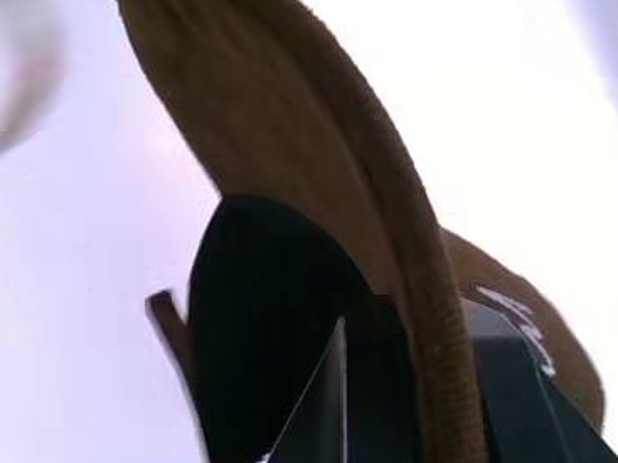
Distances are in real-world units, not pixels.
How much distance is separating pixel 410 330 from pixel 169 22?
6.8cm

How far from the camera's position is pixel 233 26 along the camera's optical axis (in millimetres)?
86

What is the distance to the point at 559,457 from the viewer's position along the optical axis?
6.2 centimetres

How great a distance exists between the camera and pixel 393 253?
70 mm

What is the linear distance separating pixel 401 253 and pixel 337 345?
0.01m

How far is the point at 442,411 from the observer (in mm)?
62

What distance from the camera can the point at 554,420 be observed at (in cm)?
6.6

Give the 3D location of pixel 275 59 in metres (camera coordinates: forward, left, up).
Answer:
(0.082, 0.004, 0.021)

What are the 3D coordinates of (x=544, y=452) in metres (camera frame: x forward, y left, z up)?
(0.062, -0.022, -0.021)

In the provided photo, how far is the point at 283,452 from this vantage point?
2.61 inches

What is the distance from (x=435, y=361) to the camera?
0.06m

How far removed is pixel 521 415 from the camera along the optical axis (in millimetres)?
65

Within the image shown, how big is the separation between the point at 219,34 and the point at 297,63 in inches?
0.88

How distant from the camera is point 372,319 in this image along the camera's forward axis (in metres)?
0.08

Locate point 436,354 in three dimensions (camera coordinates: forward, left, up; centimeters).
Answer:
(6.4, -1.2, -1.2)
